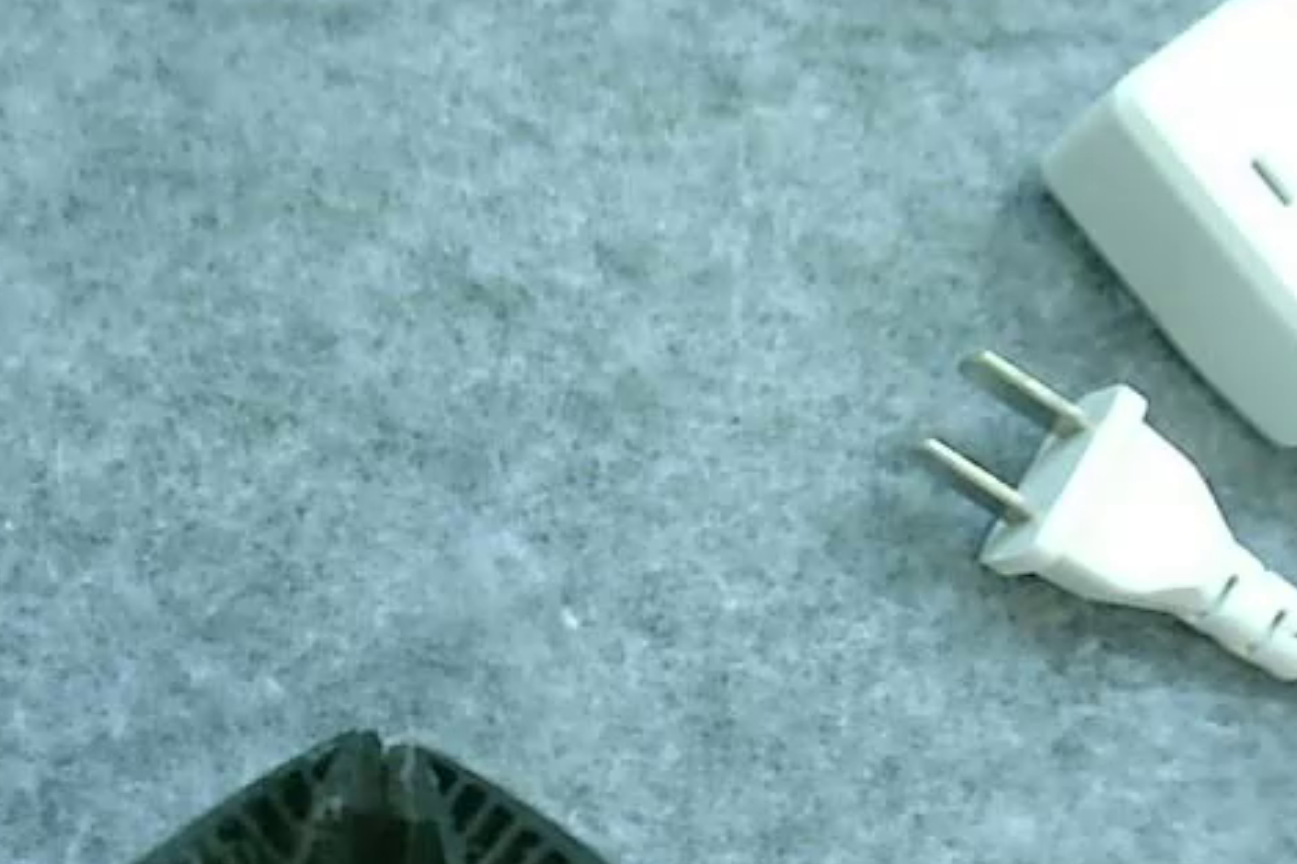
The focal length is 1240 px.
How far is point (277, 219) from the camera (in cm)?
15.6
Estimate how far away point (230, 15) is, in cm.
16.1
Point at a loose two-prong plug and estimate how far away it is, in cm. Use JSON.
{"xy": [1107, 509], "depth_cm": 14.0}
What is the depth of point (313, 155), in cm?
15.7
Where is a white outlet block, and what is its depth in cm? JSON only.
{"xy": [1218, 178], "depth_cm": 13.8}
